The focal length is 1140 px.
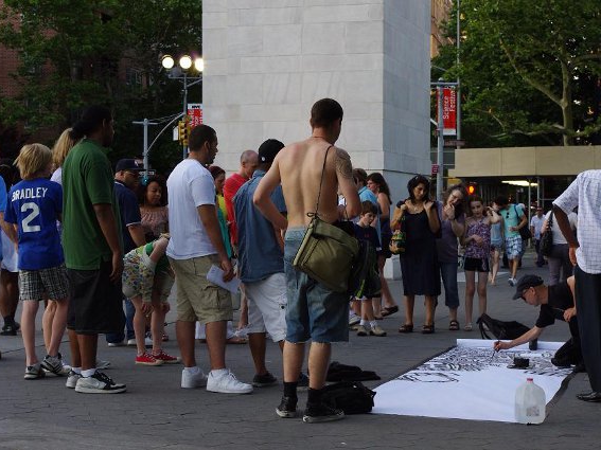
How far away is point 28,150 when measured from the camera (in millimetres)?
9713

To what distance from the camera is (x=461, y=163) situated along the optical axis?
4584 centimetres

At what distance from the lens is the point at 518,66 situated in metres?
50.6

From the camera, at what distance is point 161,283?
10.5 metres

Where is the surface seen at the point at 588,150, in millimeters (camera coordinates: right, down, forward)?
(11593, -2984, 45785)

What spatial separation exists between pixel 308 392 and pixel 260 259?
154cm

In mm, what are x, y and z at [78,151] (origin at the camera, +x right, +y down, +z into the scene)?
(-1654, -546, 8542)

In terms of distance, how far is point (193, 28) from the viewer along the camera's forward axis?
59.4 m

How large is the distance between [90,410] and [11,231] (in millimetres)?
3121

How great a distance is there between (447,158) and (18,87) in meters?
29.4

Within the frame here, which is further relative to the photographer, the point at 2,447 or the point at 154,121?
the point at 154,121

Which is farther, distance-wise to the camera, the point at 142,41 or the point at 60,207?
the point at 142,41

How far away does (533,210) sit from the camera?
45.0 m

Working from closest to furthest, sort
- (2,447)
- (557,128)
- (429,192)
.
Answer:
(2,447)
(429,192)
(557,128)

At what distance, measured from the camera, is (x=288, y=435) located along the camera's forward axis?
7111 mm

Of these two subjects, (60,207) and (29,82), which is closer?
(60,207)

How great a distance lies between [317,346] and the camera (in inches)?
295

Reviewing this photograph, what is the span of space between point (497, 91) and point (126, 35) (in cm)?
1921

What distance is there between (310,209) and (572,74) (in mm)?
44801

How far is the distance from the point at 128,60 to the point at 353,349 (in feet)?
176

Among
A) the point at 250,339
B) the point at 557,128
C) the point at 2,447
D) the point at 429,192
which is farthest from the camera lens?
the point at 557,128

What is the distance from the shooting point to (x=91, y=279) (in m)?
8.51

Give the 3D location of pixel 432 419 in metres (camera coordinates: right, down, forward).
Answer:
(0.89, 1.31, 7.67)
